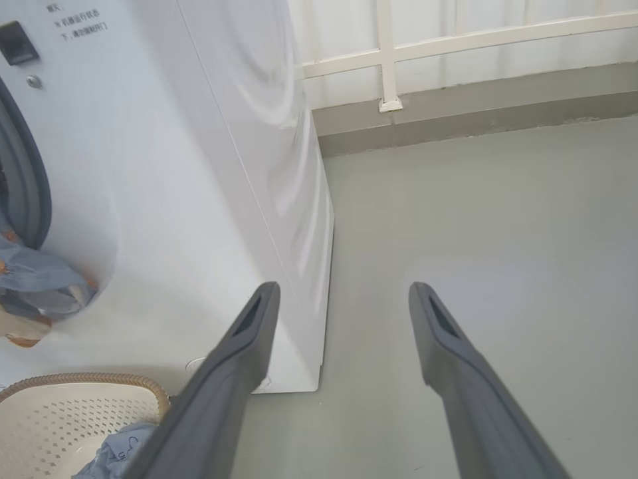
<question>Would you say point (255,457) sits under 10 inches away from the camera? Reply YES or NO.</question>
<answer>NO</answer>
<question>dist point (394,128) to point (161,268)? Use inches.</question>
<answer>Close to 29.9 inches.</answer>
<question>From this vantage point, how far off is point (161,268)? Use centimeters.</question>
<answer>Maybe 28.7 centimeters.</answer>
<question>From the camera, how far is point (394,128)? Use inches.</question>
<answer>I'd estimate 34.7 inches.</answer>
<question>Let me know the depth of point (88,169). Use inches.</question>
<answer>Depth: 9.5 inches.</answer>
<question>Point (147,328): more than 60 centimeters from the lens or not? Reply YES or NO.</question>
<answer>NO</answer>
